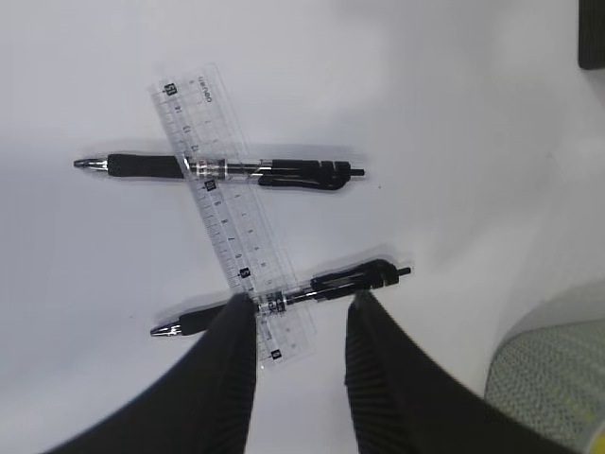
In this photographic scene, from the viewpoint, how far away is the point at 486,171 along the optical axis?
274mm

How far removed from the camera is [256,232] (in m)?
0.253

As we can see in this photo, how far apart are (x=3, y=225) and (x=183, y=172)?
9.2 centimetres

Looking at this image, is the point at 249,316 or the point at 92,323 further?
the point at 92,323

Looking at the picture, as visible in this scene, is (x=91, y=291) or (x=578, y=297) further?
(x=578, y=297)

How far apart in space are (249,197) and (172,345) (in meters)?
0.092

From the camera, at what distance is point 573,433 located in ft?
0.681

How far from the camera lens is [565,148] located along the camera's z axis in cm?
28.1

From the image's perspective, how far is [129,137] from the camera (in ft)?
0.773

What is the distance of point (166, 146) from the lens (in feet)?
0.785

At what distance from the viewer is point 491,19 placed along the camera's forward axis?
0.260m

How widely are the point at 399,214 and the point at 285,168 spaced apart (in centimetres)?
7.4

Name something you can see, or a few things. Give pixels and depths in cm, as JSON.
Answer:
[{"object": "green basket", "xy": [553, 379], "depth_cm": 23.6}, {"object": "ruler", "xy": [232, 213], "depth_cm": 24.8}]

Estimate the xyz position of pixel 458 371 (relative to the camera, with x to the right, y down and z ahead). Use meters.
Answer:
(0.096, 0.101, 0.292)

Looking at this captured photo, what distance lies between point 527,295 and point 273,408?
0.171 metres

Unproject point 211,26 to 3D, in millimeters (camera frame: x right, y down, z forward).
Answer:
(-47, -92, 235)

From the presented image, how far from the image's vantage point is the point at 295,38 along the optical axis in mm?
243

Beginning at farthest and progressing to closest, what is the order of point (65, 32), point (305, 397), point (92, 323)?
point (305, 397)
point (92, 323)
point (65, 32)
